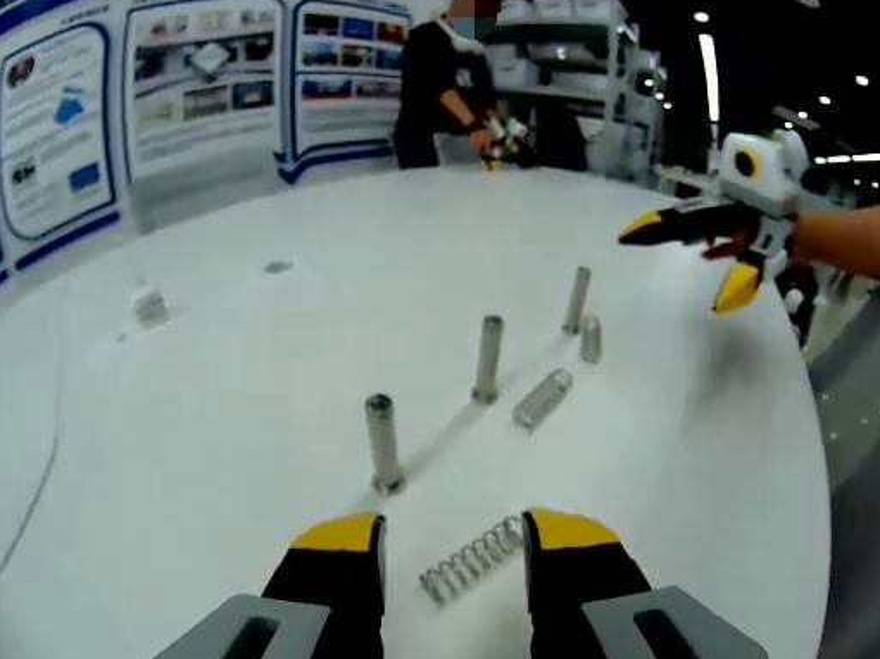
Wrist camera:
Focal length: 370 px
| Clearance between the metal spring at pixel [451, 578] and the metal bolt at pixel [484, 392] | 8.3 cm |
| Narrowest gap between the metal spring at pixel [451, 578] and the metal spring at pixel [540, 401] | 6.5 cm |
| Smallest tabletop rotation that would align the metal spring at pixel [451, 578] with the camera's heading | 52° |
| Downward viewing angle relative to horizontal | 32° |
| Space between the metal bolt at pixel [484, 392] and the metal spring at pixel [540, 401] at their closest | 1.5 cm |
